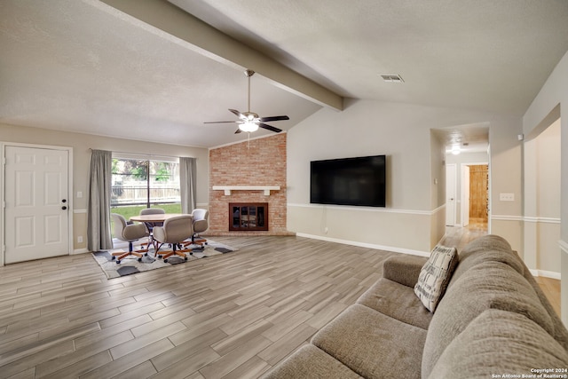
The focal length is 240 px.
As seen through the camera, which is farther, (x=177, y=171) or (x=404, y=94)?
(x=177, y=171)

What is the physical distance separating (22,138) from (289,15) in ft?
17.5

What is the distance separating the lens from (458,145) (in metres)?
6.36

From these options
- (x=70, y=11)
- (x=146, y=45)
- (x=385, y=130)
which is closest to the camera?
(x=70, y=11)

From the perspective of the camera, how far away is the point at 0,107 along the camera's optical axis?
3.78m

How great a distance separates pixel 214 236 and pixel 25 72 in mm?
4800

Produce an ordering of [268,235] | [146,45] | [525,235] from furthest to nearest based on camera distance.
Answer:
[268,235], [525,235], [146,45]

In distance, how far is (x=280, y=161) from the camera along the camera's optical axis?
6812mm

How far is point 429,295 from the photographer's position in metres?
1.73

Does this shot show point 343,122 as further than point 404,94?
Yes

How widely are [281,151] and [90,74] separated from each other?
4.39 meters

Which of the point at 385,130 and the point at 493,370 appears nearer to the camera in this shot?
the point at 493,370

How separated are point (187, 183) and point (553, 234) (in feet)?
24.1

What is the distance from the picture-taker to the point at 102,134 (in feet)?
17.4

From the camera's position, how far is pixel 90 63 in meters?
2.99

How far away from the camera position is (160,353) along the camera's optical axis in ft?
6.52

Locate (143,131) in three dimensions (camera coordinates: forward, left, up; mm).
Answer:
(5422, 3125, 1281)

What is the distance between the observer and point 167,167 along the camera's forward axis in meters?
6.91

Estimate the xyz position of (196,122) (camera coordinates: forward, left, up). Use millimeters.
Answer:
(5328, 1908, 1453)

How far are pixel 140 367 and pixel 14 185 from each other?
4.78 metres

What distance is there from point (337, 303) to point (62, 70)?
442 centimetres

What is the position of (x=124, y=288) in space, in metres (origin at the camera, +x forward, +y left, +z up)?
(3.29, 2.14, -1.33)

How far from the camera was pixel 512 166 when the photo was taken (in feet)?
12.6
